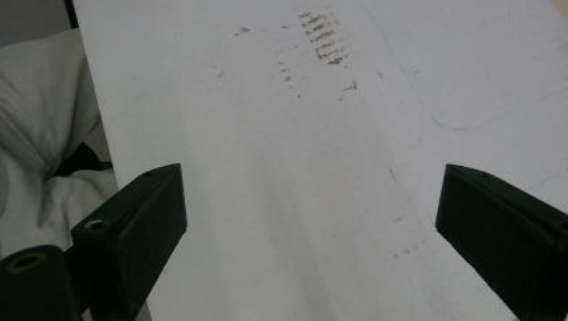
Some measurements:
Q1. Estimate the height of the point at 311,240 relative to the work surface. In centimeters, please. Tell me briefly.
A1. Its height is 0.0 cm.

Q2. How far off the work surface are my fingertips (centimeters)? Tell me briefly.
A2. I'd estimate 15.0 cm.

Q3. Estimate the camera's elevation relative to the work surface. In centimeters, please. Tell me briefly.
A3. It's 25.9 cm up.

